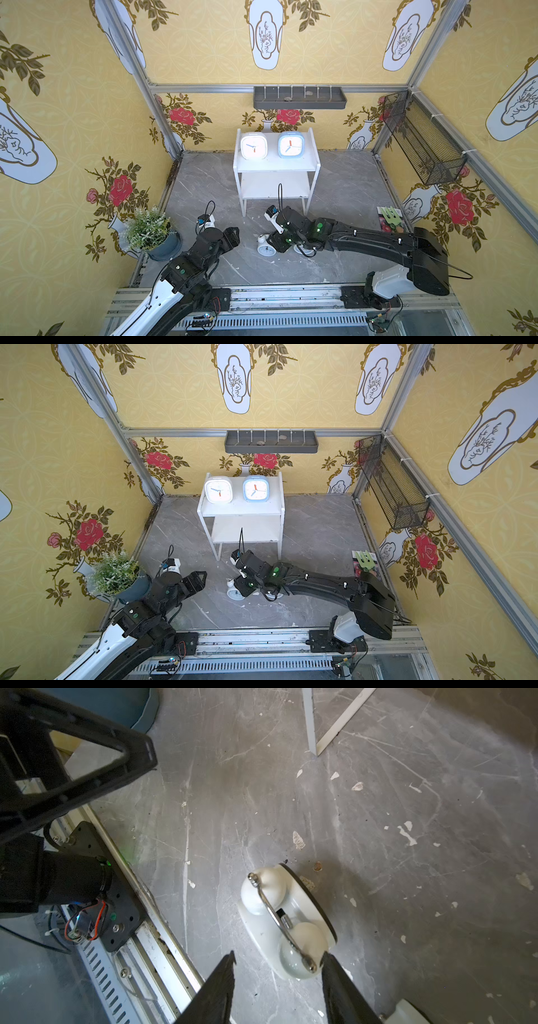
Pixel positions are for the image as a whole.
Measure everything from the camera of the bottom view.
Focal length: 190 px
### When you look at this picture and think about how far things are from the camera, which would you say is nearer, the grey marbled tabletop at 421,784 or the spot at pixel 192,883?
The grey marbled tabletop at 421,784

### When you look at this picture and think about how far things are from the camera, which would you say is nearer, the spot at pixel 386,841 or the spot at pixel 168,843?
The spot at pixel 386,841

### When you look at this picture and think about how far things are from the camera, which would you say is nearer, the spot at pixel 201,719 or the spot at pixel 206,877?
The spot at pixel 206,877

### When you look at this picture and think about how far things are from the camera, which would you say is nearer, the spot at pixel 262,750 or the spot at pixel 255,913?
The spot at pixel 255,913

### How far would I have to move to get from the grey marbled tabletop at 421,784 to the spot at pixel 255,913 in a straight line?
Approx. 215 millimetres

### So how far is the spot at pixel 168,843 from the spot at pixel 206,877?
Approx. 80 millimetres

